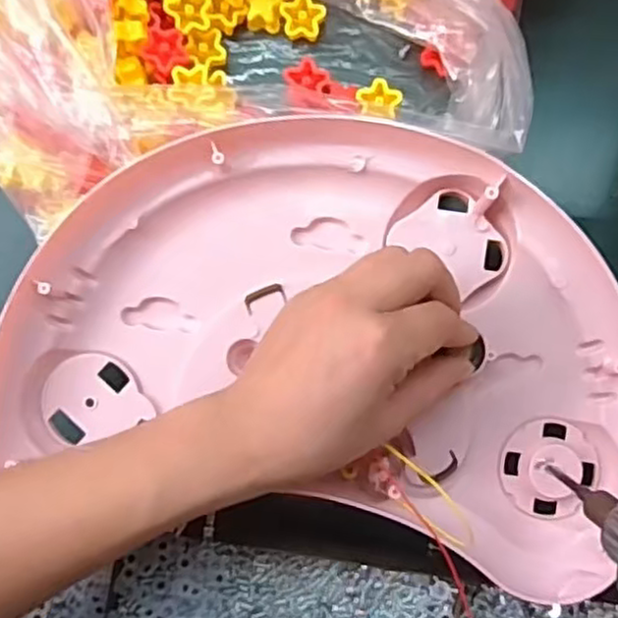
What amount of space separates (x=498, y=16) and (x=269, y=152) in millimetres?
135

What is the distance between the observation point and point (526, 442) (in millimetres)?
375

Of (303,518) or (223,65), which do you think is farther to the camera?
(303,518)

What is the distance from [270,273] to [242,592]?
0.176 m

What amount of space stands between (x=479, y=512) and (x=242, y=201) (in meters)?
0.211

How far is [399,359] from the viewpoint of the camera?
301 millimetres

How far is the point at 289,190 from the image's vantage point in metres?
0.393

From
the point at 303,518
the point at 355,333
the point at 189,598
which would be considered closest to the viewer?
the point at 355,333

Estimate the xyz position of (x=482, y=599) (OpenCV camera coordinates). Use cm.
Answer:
(9.4, 15.8, 37.0)

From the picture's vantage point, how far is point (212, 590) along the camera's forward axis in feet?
1.245

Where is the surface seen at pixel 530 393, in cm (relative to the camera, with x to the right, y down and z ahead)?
(12.2, 4.7, 38.2)

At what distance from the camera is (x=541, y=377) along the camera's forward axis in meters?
0.381

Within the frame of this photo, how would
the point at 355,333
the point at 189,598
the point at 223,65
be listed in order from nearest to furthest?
the point at 355,333 → the point at 189,598 → the point at 223,65

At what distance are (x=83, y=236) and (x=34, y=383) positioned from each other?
0.280 ft

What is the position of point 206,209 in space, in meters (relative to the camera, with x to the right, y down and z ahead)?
(-0.055, -0.054, 0.395)

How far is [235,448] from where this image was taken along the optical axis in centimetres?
30.7

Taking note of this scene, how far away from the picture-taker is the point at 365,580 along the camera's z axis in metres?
0.375

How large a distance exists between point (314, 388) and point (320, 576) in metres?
0.132

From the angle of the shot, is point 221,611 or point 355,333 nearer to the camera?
point 355,333

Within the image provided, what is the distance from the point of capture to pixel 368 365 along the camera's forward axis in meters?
0.298

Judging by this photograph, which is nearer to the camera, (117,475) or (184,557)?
(117,475)

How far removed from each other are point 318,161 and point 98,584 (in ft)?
0.869

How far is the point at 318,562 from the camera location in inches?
14.76
